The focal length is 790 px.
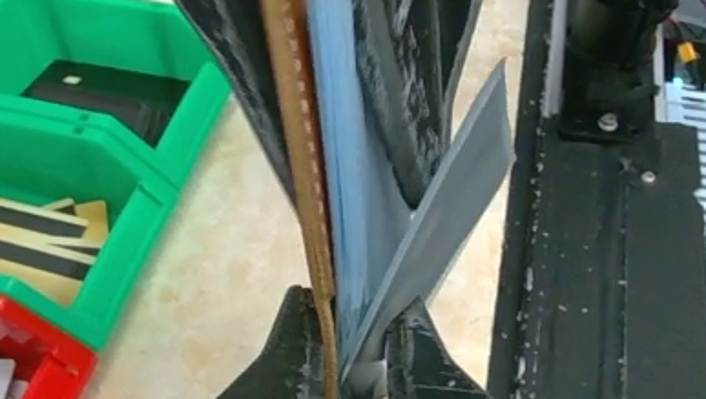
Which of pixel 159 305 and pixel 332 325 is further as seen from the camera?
pixel 159 305

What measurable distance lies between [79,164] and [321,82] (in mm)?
420

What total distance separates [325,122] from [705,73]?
567mm

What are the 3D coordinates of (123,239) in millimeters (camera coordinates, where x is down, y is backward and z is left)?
(25, -487, 142)

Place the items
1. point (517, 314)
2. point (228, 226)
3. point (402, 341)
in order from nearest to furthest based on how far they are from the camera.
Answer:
point (402, 341) < point (517, 314) < point (228, 226)

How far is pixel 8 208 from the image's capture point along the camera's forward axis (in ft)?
1.756

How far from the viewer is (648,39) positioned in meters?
0.583

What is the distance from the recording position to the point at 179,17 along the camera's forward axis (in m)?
0.559

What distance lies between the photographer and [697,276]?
0.502m

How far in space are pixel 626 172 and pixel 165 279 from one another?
12.87 inches

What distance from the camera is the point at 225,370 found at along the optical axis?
47.8 centimetres

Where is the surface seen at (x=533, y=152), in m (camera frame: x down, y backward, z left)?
(-0.034, -0.571, -0.131)

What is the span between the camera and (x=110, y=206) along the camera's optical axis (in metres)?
0.535

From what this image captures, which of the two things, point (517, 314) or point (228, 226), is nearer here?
point (517, 314)

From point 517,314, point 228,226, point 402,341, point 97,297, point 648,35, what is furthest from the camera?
point 648,35

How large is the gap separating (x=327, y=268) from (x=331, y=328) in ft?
0.036

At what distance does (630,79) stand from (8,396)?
0.476 metres

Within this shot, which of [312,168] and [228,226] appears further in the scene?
[228,226]

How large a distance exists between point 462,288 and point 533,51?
0.231 meters

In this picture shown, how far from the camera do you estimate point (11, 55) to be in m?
0.582

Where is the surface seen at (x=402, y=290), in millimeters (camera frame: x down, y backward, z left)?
(15, -132, -8)

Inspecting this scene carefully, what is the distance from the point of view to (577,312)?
490 millimetres

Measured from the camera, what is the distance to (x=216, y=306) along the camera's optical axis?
50.3 centimetres
